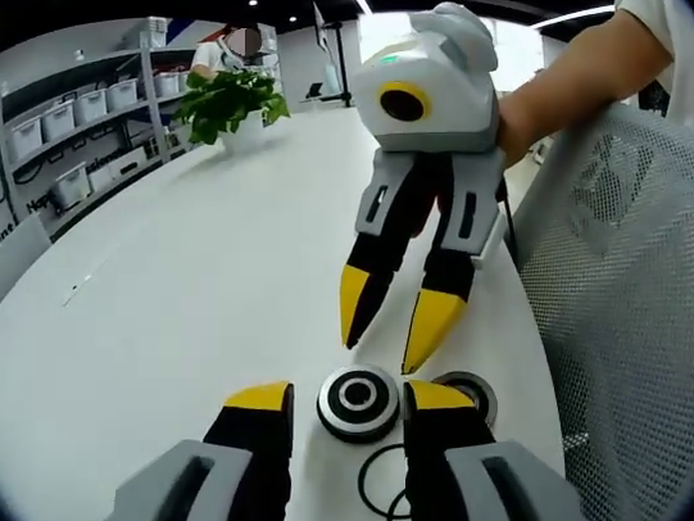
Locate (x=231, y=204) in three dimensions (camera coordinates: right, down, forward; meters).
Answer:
(-0.194, -0.093, 0.420)

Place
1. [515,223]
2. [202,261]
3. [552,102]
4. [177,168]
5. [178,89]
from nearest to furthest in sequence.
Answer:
[552,102] < [515,223] < [202,261] < [177,168] < [178,89]

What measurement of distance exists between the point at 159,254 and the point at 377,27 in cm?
559.9

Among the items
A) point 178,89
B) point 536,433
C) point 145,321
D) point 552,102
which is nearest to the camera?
point 536,433

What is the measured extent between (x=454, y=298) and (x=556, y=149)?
22.4cm

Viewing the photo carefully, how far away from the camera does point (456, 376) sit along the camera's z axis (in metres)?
0.131

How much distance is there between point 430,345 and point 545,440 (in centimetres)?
9.7

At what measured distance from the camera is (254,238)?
31.4 cm

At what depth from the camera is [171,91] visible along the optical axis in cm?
183.7

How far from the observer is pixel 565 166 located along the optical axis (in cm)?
19.0

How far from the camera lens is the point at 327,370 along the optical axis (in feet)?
0.537

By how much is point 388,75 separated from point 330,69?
7.301 ft

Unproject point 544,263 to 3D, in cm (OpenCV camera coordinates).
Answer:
(18.1, 0.3, 20.1)

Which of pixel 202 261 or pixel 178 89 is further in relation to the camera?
pixel 178 89

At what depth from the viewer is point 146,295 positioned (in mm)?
247

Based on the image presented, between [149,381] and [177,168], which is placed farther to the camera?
[177,168]

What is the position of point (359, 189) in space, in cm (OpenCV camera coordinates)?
(1.8, -10.6, 39.4)

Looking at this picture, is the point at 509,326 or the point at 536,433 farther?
the point at 509,326

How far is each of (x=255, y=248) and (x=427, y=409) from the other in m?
0.259

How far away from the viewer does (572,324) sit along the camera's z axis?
0.498ft

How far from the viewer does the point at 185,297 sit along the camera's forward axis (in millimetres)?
238

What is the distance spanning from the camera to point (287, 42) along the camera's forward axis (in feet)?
13.158

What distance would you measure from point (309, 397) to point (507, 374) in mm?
125
